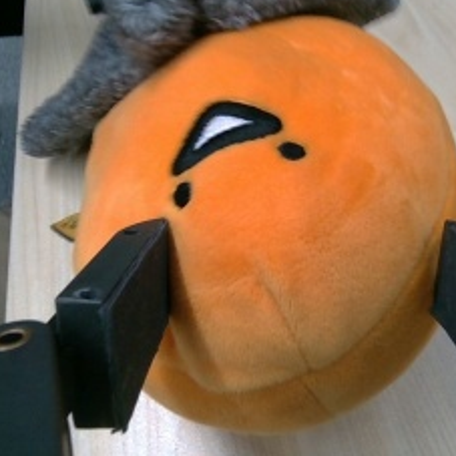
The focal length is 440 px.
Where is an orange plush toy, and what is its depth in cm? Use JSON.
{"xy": [278, 145], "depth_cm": 9.2}
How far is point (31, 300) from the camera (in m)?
0.192
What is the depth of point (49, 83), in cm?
27.7
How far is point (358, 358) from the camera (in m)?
0.090
